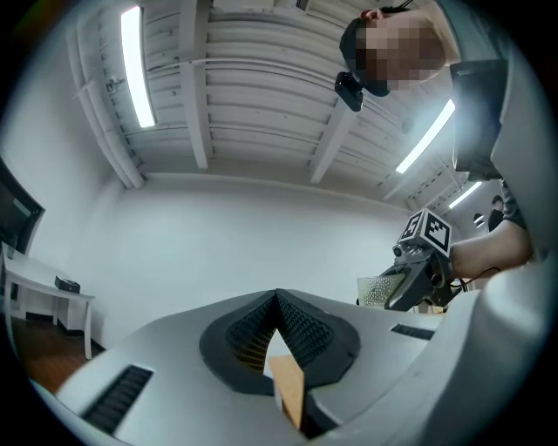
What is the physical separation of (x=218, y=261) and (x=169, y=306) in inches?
25.16

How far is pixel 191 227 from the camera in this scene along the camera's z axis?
125.4cm

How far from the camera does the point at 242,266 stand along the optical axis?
1195 mm

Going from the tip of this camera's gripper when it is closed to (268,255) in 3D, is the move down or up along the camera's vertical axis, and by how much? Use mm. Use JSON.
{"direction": "down", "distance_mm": 310}

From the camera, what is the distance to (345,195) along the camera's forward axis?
184.6 centimetres

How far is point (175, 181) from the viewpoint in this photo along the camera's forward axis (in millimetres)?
1474

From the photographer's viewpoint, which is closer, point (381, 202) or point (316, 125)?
point (316, 125)

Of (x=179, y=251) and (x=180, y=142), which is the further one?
(x=180, y=142)

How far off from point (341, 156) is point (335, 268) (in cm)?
149.9

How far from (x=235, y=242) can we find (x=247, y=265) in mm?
258

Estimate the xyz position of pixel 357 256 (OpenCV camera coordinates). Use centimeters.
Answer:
(98.0, 46.4, 147.5)

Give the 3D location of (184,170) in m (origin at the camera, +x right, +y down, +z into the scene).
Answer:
(-1.240, -0.651, 1.455)

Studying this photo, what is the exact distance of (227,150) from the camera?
1.571 m

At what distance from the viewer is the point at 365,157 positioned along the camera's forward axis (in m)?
1.623

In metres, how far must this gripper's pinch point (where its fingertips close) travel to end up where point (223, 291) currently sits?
1.229

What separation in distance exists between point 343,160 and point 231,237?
1821 mm

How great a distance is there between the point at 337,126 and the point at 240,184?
1.312m

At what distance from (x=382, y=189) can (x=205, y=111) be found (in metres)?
2.909

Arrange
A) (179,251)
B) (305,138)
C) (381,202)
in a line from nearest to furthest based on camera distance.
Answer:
(179,251) < (305,138) < (381,202)

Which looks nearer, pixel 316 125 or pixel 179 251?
pixel 179 251

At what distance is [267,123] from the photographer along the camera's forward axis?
1.302m

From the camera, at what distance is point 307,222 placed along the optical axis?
1562 millimetres

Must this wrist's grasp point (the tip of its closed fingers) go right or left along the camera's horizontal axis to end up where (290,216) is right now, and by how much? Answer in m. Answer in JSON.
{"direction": "right", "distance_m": 0.135}

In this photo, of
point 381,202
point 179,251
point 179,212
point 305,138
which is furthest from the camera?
point 381,202

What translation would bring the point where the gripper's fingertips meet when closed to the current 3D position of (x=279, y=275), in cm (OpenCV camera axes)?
(-0.1, 49.3, 110.9)

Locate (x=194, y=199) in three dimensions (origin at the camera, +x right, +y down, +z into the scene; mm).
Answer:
(-1003, -237, 1411)

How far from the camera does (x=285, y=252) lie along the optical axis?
134.2 centimetres
